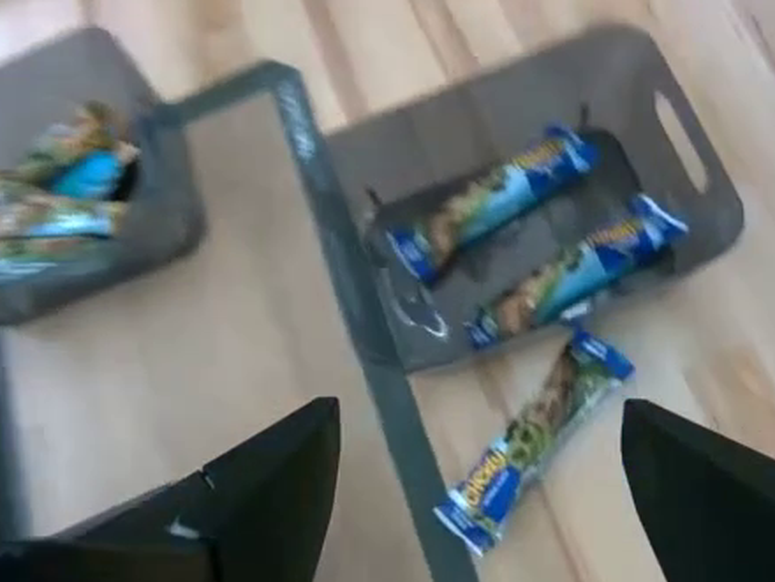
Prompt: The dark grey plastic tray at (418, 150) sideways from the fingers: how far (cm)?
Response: Left: 1.8 centimeters

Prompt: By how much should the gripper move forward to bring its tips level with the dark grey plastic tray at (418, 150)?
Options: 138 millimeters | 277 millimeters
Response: 277 millimeters

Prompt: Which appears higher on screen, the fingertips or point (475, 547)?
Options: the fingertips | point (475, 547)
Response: the fingertips

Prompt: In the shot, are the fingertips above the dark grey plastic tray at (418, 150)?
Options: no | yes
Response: no

